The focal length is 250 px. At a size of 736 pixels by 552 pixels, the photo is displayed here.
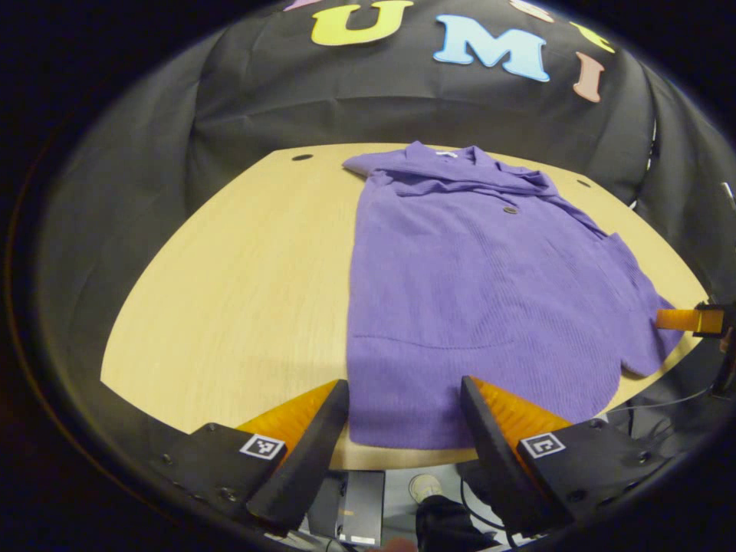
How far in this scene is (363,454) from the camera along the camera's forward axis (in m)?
0.12

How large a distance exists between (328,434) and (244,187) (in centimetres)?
53.7

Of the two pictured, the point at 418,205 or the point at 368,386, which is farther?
the point at 418,205

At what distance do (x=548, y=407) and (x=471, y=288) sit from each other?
138 millimetres

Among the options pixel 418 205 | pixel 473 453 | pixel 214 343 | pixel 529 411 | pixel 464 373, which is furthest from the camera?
pixel 418 205

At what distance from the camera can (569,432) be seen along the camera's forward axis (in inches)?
1.93

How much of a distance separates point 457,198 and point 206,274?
37.4 cm

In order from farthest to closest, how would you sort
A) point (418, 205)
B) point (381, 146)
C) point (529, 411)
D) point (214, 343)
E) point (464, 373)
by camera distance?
point (381, 146) > point (418, 205) > point (214, 343) > point (464, 373) > point (529, 411)

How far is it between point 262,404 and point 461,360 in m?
0.15

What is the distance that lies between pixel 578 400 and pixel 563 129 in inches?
38.67

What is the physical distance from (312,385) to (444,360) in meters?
0.10

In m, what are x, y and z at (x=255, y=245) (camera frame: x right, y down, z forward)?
(-0.146, -0.044, 0.293)

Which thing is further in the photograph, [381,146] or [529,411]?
[381,146]

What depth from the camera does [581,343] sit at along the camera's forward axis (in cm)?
14.4

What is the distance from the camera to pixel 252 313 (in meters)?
0.21

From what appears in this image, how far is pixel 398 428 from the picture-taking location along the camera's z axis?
12.9 centimetres

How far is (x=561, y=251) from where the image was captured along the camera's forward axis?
24.4 centimetres

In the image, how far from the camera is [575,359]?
0.443 ft

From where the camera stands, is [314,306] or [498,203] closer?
[314,306]

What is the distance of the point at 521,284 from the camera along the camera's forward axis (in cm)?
20.6

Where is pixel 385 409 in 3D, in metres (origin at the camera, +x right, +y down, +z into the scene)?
(0.008, 0.098, 0.138)

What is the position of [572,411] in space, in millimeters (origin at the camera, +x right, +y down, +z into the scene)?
(141, 112, 102)

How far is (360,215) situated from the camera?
31.5 centimetres
